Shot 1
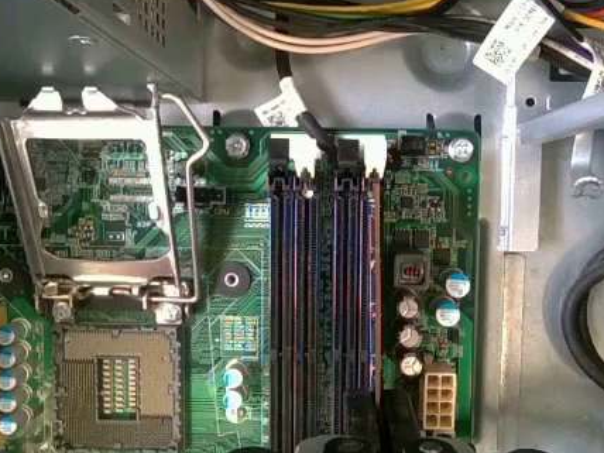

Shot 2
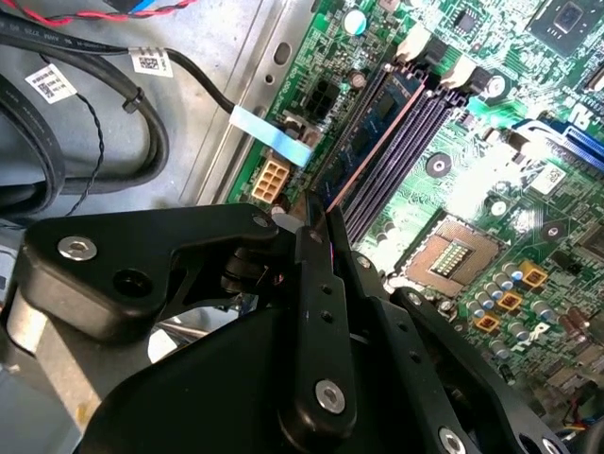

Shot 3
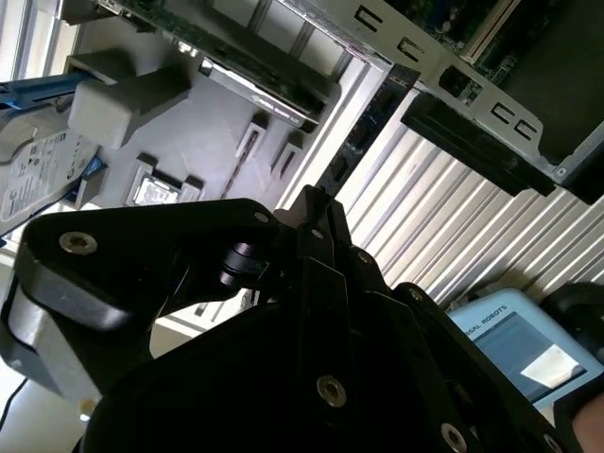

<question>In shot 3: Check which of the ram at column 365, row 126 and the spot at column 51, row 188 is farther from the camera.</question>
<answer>the spot at column 51, row 188</answer>
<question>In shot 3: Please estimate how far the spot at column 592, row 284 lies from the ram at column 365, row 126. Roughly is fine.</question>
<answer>45 cm</answer>
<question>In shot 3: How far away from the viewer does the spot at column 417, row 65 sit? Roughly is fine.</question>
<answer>16 cm</answer>
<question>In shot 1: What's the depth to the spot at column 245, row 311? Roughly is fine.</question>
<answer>19 cm</answer>
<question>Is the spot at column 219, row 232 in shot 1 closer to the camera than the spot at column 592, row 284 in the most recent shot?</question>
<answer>yes</answer>
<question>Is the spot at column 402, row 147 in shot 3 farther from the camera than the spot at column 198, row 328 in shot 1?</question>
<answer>yes</answer>
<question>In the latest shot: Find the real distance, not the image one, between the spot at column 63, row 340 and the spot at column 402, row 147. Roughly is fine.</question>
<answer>33 cm</answer>
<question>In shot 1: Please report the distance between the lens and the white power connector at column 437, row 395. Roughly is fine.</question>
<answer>17 cm</answer>
